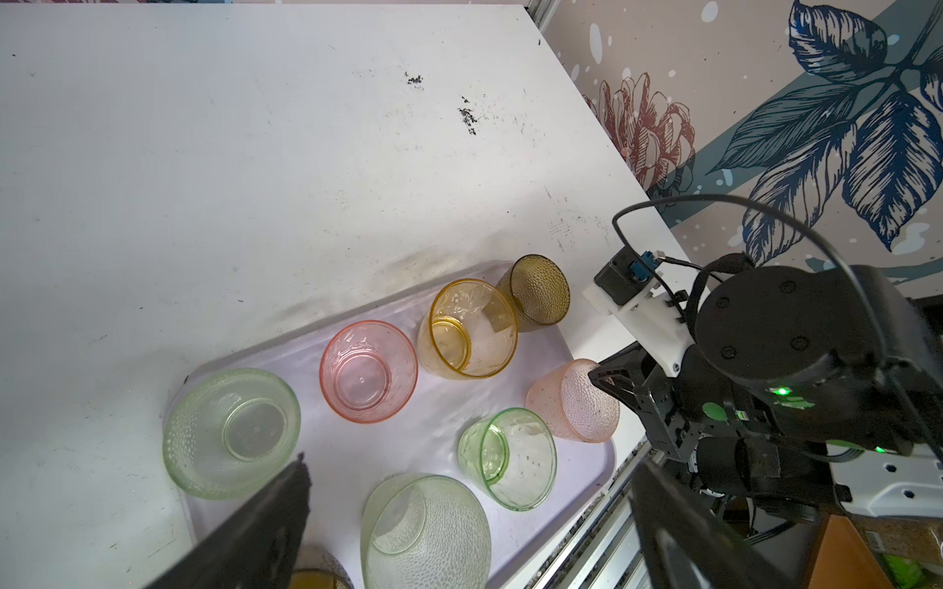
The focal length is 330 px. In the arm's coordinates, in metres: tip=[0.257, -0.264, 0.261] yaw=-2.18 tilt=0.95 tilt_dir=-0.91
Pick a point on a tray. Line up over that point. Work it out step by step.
Tray: pixel (410, 442)
Going straight down, the gripper lands at: (363, 457)
Error right in the image ~ 0.042 m
Error up in the image ~ 0.011 m
Image right, in the arm's axes = (cos(yaw), sin(yaw)) = (cos(-2.18), sin(-2.18)) = (-0.572, -0.820)
Image up, in the arm's axes = (-sin(yaw), cos(yaw)) = (0.820, -0.572)
Move = error right * image right + error up * image up = 0.042 * (-0.572, -0.820) + 0.011 * (0.820, -0.572) = (-0.015, -0.041) m
New position = tip + move = (0.257, -0.264) + (-0.015, -0.041) = (0.242, -0.305) m
Length of the move = sqrt((-0.015)**2 + (-0.041)**2) = 0.044 m
Lined up to begin with (within 0.02 m)? 0.044 >= 0.02, so no
